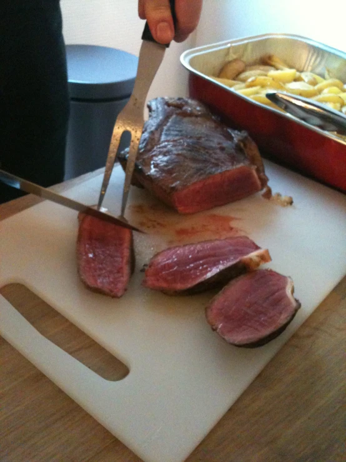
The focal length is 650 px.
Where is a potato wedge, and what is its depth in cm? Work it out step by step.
Position in the image: (263, 82)
Edges: (247, 80), (283, 85)
Apparent span = sqrt((283 - 247)^2 + (85 - 80)^2) = 36 px
True span: about 5.6 cm
Distance from the camera = focal length * true span / apparent span = 650 * 5.6 / 36 = 101.1 cm
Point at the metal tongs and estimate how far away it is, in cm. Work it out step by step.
Position in the image: (310, 111)
Edges: (266, 93), (345, 127)
Apparent span = sqrt((345 - 266)^2 + (127 - 93)^2) = 86 px
True span: about 11.8 cm
Distance from the camera = focal length * true span / apparent span = 650 * 11.8 / 86 = 89.2 cm
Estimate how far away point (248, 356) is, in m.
0.699
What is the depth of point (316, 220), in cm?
86.1
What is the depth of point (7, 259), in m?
0.768
